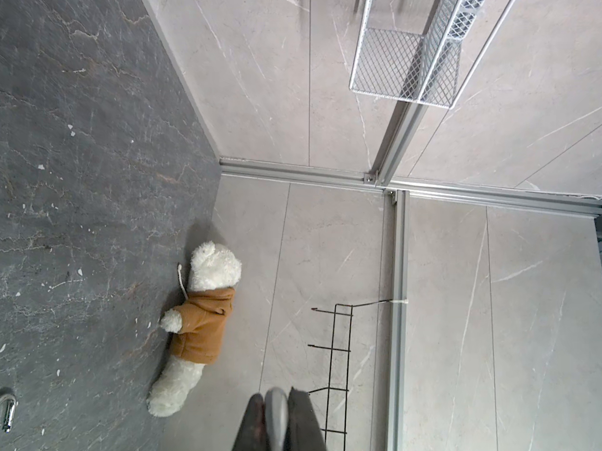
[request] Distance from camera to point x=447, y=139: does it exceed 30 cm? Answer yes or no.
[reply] yes
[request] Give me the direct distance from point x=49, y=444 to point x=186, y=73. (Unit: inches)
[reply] Roughly 21.7 in in a straight line.
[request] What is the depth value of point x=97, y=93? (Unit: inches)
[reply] Depth: 14.0 in.
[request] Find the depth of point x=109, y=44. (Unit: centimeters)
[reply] 36.9 cm.
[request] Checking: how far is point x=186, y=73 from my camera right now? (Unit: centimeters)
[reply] The camera is 58.3 cm from point x=186, y=73.
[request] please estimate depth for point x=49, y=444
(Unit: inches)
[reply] I'd say 13.3 in.
